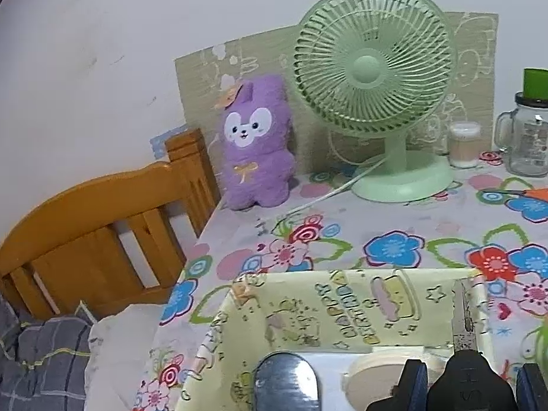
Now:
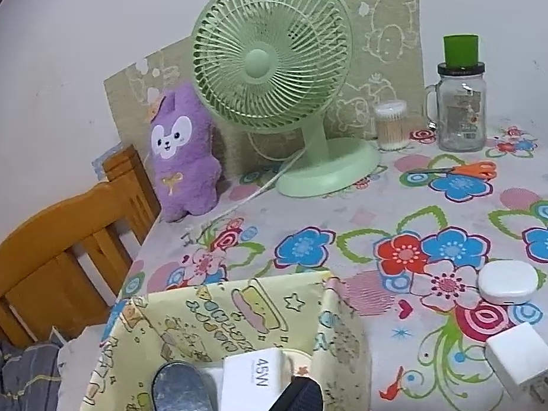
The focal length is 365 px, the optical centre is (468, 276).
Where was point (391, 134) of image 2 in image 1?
[462, 152]
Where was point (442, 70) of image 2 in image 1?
[519, 100]
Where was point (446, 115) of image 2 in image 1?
[518, 142]
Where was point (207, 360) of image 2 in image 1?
[314, 344]
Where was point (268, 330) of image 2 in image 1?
[398, 318]
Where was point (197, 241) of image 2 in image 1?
[272, 231]
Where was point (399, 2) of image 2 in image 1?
[479, 29]
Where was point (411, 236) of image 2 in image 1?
[498, 248]
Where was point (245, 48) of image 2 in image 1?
[352, 52]
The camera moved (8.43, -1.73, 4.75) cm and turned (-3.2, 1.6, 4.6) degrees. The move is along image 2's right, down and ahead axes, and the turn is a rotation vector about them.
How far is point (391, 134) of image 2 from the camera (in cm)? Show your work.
Match in image 1: (462, 152)
Lens distortion: too large to triangulate
Depth by eye ≈ 56.4 cm
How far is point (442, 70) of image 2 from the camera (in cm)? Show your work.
Match in image 1: (519, 100)
Lens distortion: too large to triangulate
Depth by eye ≈ 47.9 cm
